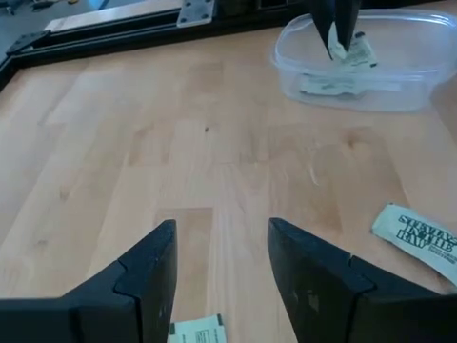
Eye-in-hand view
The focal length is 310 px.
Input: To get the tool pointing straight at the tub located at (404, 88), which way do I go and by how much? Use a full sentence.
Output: In the wrist camera view, aligning the jaws with the tub located at (404, 88) takes a move of 7.3 in right and 1.4 in up.
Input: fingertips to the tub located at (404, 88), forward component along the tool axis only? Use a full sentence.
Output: Along where the gripper points, the separation between its tips and the tub located at (404, 88) is 7.7 in.
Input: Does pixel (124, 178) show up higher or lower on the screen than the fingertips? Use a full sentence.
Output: In the image, pixel (124, 178) appears higher than the fingertips.
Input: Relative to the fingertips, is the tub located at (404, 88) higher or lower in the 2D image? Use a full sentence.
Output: The tub located at (404, 88) is higher in the 2D image.
